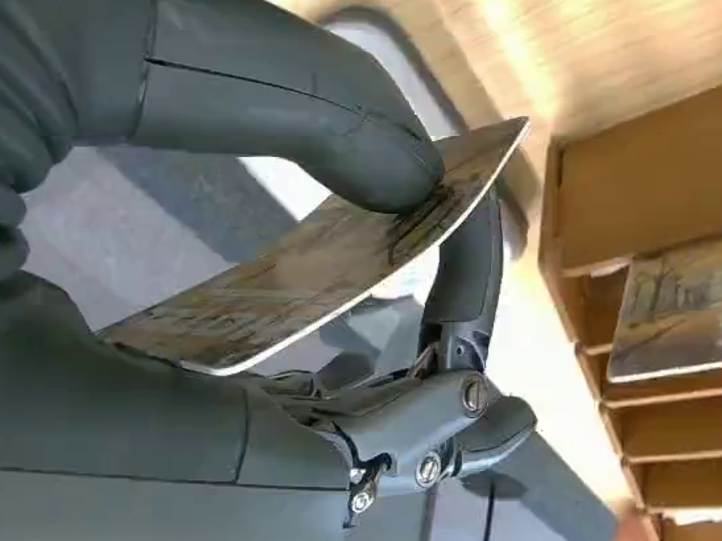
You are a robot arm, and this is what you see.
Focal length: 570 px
Q: depth of point [617, 496]
Reply in plain English.
A: 47.9cm from the camera.
Q: Given point [553, 515] and point [518, 32], return the one closer to the camera. Reply in plain English.
A: Point [518, 32] is nearer the lens.
Q: depth of point [86, 275]
Reply in plain English.
A: Point [86, 275] sits about 179.0cm away.
